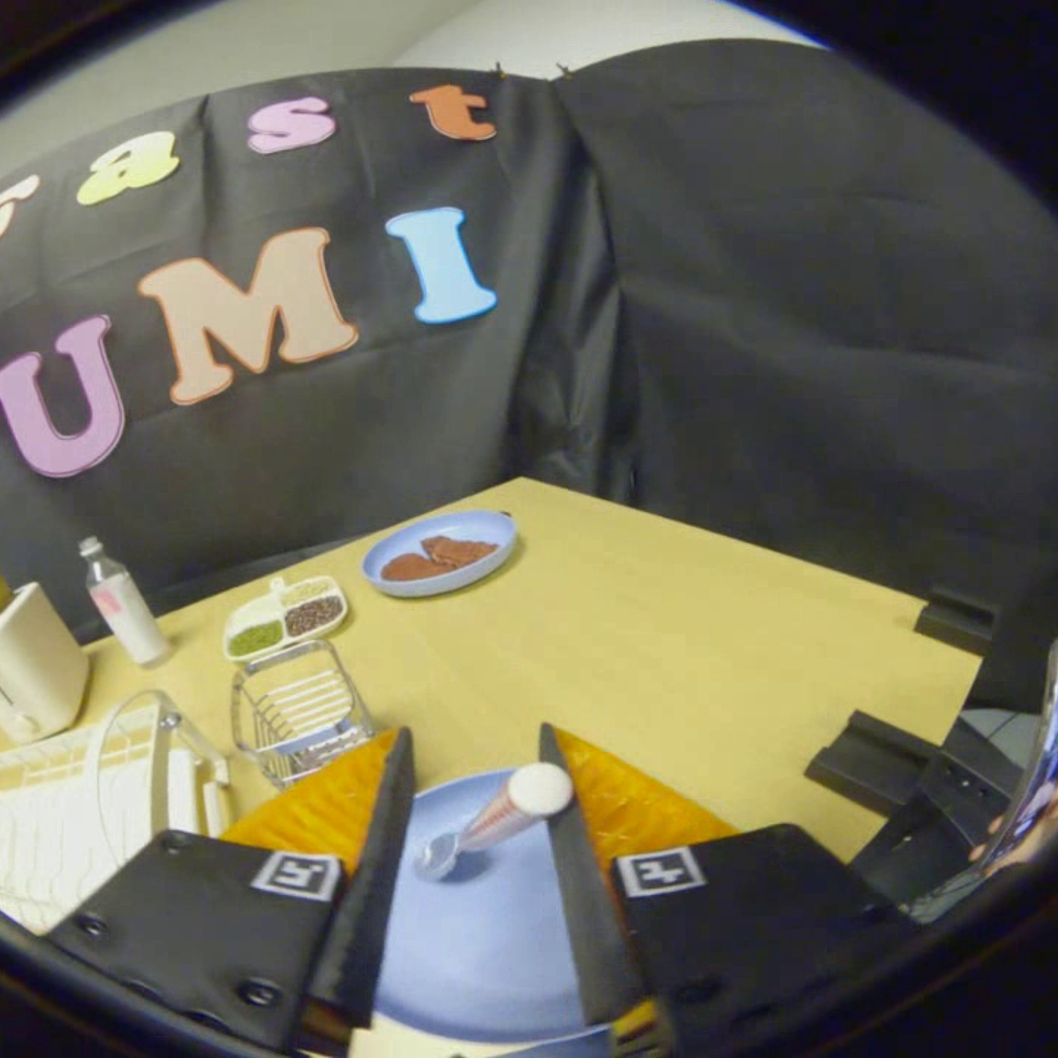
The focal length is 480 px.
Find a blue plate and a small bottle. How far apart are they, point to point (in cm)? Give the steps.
Blue plate: at (483, 526), depth ~ 68.6 cm
Small bottle: at (111, 581), depth ~ 45.9 cm
Offset across the image ~ 46.4 cm
Depth offset = 68.6 - 45.9 = 22.7 cm
Straight-line distance = sqrt(offset across the image**2 + depth offset**2) = sqrt(46.4**2 + 22.7**2) = 51.7 cm
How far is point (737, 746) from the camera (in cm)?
25.4
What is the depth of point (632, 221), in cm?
84.9
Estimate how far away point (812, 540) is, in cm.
83.6
